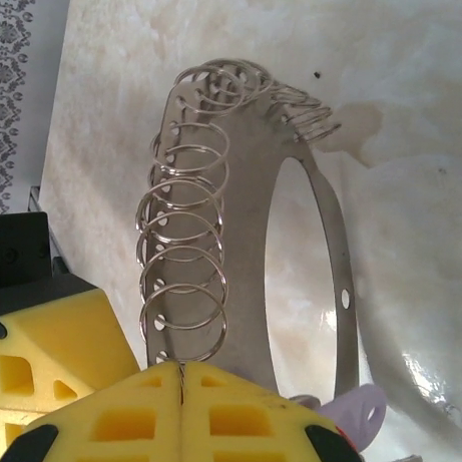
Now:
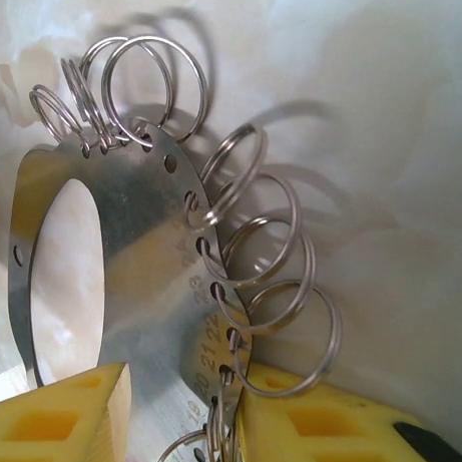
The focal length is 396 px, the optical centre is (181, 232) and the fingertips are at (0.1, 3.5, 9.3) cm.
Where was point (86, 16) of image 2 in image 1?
[427, 96]
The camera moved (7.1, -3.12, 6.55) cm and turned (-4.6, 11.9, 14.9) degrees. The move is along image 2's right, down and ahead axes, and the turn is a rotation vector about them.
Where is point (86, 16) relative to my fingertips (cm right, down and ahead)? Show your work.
Match in image 1: (427, 96)
Lens distortion: small
Corrected for the turn = (427, 96) rotated by (4.6, -11.9, -14.9) degrees = (289, 28)
Parallax in x = 289 − 86 = 203 px
Pixels from centre = 289 − 181 = 108 px
Depth = (focal length × move right − pixels from centre × move ahead) / parallax = (396 × 7.1 − 108 × 6.55) / 203 = (2811.6 − 707.4) / 203 = 2104.2 / 203 = 10.4 cm
Right of the camera = (x − centre x) × depth / focal length = (86 − 181) × 10.4 / 396 = -2.5 cm
Down from the camera = (y − centre y) × depth / focal length = (16 − 232) × 10.4 / 396 = -5.7 cm
From the fingertips = (right, down, depth) − fingertips = (-2.5, -5.7, 10.4) − (0.1, 3.5, 9.3) = (-2.6, -9.2, 1.1) cm
Between the fingers? no
